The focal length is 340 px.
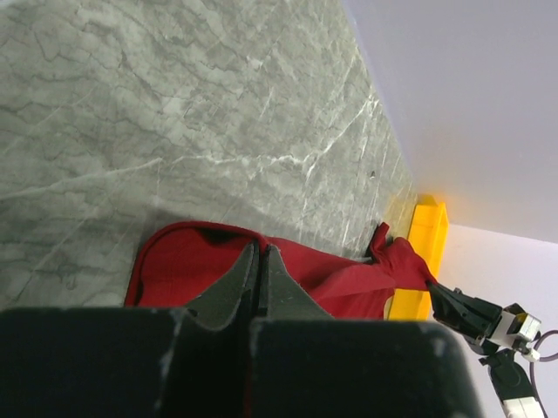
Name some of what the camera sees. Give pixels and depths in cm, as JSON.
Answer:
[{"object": "red cloth", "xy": [183, 266], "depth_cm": 19.9}]

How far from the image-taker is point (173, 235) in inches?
7.57

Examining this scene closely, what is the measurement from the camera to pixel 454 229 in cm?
99.5

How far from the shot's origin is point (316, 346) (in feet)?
0.105

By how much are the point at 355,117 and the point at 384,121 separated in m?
0.120

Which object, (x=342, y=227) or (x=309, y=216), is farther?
(x=342, y=227)

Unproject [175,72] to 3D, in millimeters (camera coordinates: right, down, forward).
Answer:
(-53, -73, 177)

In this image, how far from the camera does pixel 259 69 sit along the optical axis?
0.233 metres

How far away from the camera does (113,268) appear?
168 mm

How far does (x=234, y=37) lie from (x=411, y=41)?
0.222m

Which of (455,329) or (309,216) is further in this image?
(455,329)

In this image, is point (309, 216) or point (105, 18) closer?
point (105, 18)

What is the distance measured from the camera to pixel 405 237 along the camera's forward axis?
0.786 meters

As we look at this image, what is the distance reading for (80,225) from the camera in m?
0.150

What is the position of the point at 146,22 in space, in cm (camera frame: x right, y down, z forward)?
(-6.2, -8.9, 15.8)

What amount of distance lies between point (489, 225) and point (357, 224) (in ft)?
2.034

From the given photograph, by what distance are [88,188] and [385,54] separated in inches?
13.57

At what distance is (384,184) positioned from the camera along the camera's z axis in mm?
551
